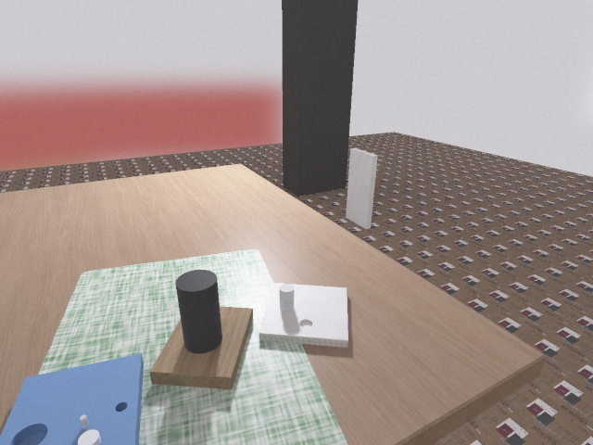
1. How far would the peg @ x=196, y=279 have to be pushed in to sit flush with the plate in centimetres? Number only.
7
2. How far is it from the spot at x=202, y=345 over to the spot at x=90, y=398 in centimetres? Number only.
9
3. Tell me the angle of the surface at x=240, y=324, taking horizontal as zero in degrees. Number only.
0
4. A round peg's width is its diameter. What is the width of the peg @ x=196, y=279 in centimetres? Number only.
4
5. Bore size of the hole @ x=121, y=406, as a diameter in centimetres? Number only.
1
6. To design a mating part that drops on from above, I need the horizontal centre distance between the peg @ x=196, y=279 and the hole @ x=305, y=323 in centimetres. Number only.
10
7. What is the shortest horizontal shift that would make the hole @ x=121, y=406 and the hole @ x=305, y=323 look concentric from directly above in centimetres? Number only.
18
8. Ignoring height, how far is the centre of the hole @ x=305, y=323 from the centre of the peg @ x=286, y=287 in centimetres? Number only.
3
